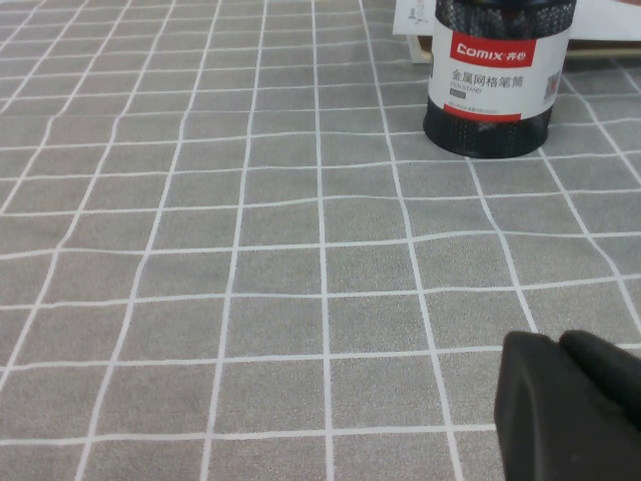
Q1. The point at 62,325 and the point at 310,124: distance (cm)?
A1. Just about 21.0 centimeters.

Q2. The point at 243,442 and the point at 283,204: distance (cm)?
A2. Just about 15.4 centimeters.

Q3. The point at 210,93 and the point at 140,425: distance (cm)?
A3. Just about 29.6 centimeters.

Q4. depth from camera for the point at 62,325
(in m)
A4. Approximately 0.301 meters.

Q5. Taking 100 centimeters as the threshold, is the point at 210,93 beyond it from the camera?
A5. no

